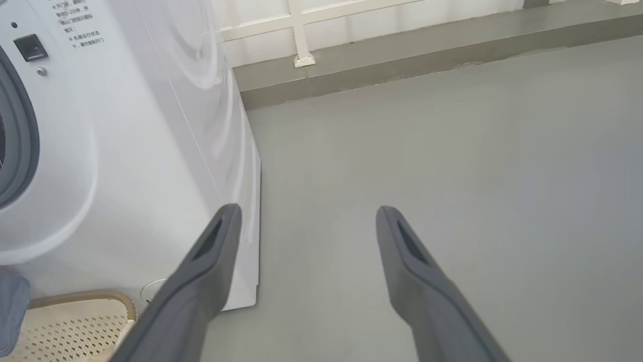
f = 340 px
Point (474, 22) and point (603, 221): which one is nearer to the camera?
point (603, 221)
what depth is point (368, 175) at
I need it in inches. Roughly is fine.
30
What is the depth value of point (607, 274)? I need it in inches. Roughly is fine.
21
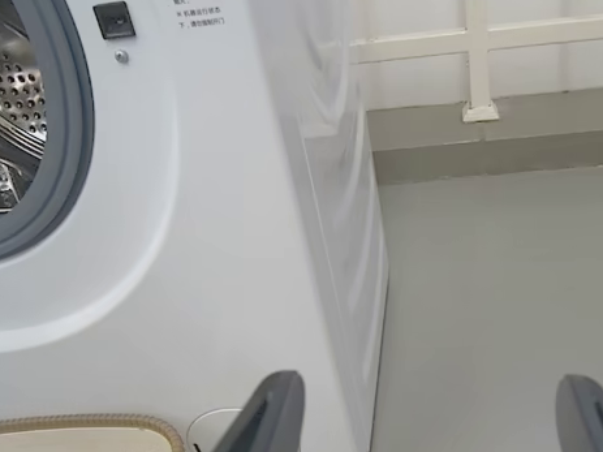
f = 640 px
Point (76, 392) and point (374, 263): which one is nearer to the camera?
point (76, 392)
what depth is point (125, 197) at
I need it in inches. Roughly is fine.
20
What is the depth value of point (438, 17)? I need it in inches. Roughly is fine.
47
